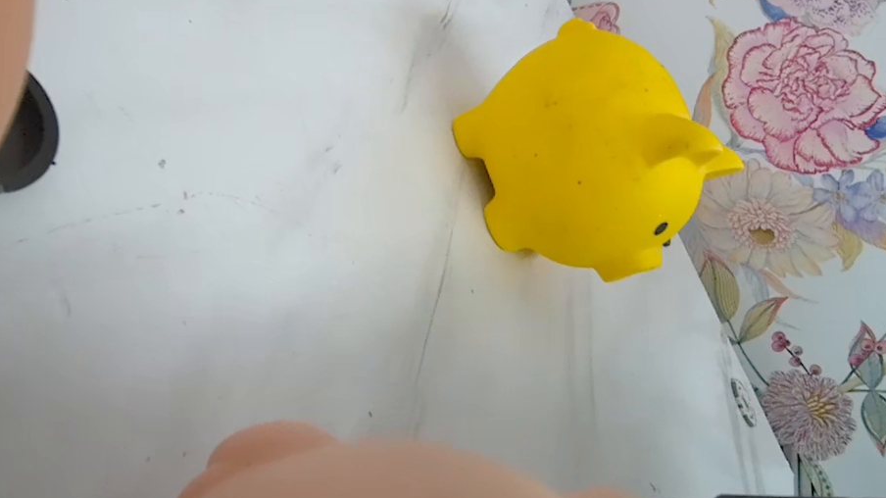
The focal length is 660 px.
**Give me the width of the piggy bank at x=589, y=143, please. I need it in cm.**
11.0 centimeters

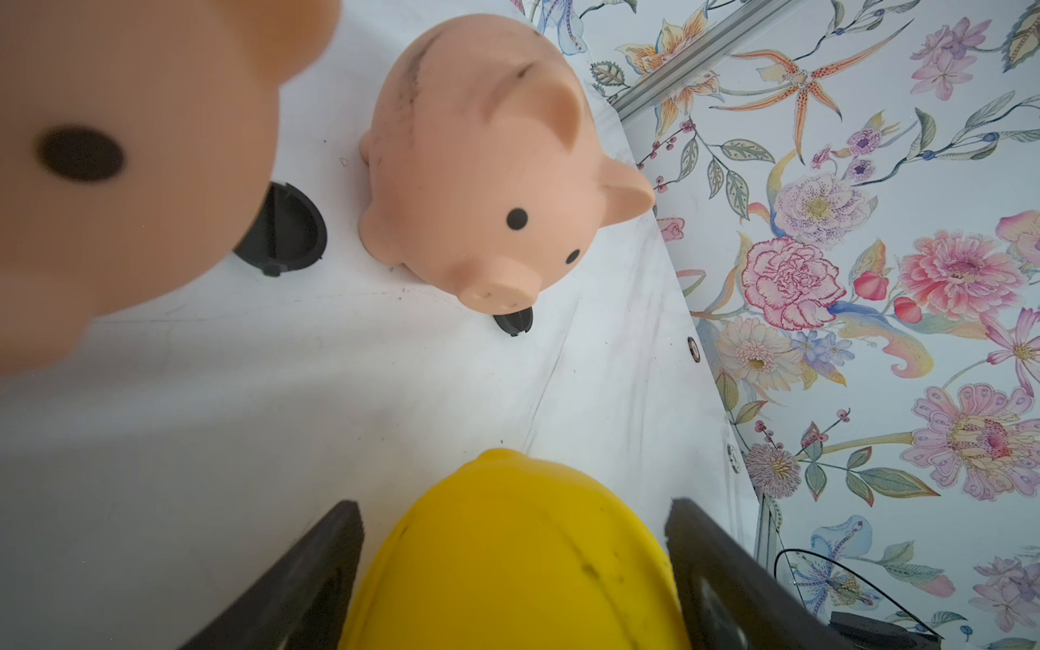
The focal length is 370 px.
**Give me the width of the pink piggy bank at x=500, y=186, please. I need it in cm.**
10.7 centimeters

